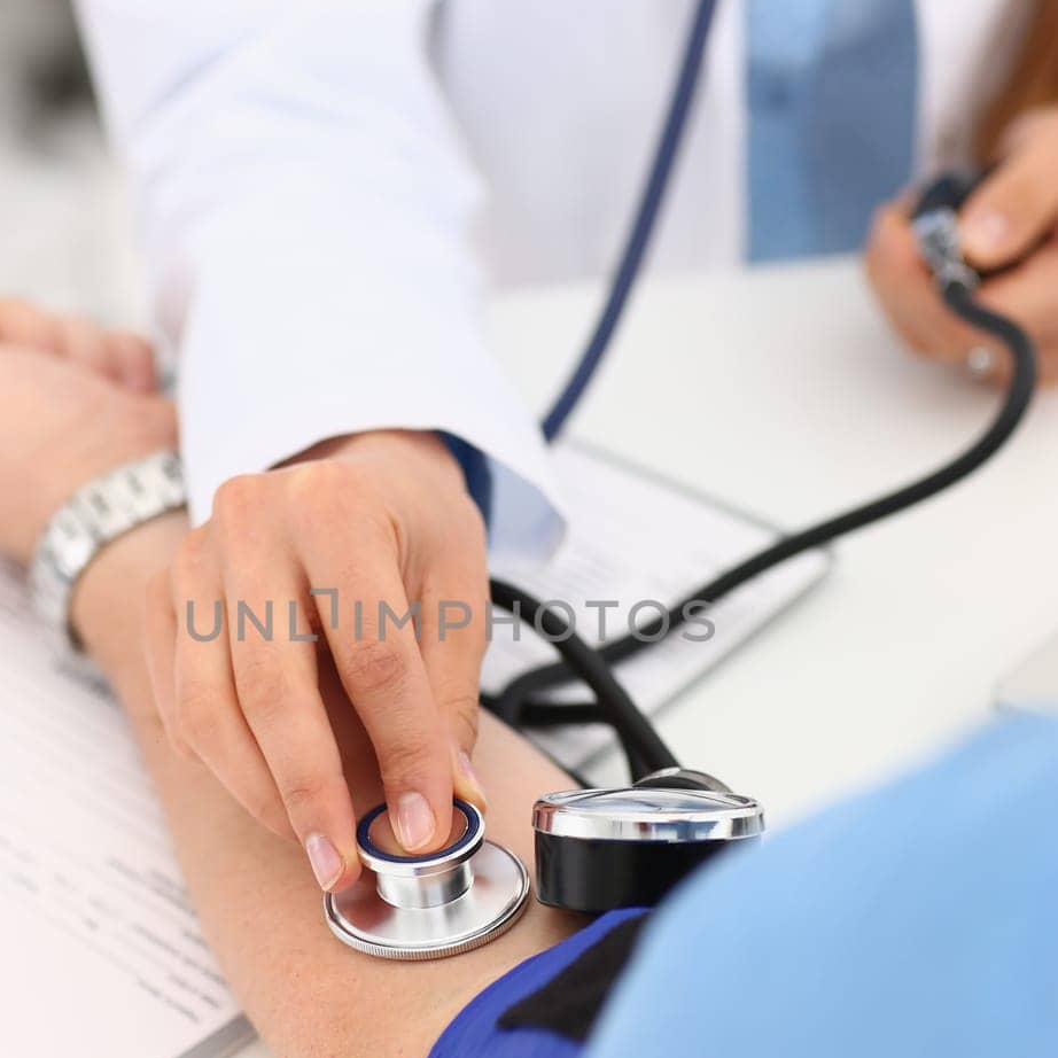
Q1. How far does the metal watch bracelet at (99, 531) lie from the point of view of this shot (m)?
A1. 0.82m

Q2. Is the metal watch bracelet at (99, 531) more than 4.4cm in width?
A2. No

